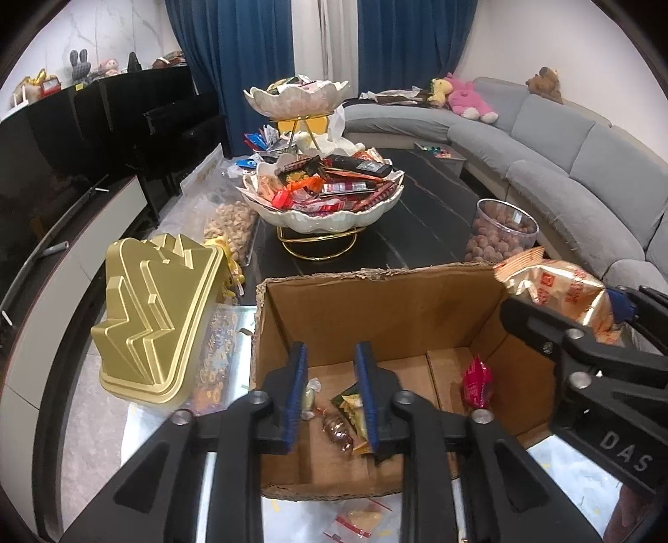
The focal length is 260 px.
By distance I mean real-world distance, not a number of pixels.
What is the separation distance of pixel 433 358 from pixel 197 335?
262mm

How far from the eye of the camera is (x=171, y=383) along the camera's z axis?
0.585 feet

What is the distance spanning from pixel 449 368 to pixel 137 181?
65.64 inches

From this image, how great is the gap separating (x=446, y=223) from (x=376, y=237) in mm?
171

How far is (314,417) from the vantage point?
24.3cm

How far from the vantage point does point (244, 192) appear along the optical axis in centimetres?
36.0

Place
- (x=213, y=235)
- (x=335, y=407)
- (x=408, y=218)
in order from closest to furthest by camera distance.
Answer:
1. (x=335, y=407)
2. (x=213, y=235)
3. (x=408, y=218)

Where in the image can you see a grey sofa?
(564,167)

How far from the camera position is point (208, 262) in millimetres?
278

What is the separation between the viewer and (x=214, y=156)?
1.355 feet

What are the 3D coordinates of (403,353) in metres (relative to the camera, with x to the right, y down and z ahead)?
(0.083, 0.080, 0.279)

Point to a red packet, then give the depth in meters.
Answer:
(476, 382), 0.217 meters

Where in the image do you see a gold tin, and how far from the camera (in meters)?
(155, 309), 0.194 meters

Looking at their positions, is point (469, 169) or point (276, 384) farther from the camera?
point (469, 169)

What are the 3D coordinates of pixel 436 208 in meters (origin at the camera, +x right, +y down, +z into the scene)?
(0.245, -0.175, 0.547)

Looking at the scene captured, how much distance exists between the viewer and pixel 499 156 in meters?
0.988

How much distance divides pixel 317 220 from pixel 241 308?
16.9 centimetres

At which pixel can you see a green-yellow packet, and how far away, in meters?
[353, 407], 0.225 meters

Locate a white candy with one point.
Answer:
(309, 397)

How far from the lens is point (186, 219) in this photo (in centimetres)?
35.3

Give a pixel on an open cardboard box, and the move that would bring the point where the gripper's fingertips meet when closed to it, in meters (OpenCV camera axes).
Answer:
(376, 318), offset (0.041, -0.004, 0.094)

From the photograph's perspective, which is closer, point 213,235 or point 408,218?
point 213,235

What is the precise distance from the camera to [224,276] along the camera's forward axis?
0.978 feet
